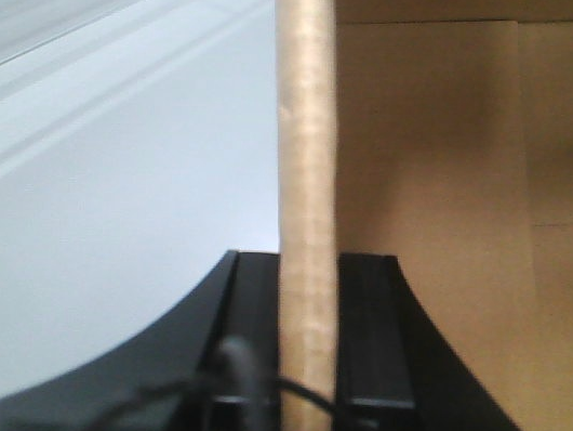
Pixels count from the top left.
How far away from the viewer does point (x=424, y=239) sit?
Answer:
0.313 m
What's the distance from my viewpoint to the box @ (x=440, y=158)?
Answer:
0.318 m
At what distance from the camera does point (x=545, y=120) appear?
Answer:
0.332 m
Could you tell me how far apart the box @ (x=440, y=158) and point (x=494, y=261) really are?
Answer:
0.069 m
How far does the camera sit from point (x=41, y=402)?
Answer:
0.067 m
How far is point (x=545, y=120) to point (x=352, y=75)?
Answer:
0.125 m
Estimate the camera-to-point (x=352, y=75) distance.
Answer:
0.320 m
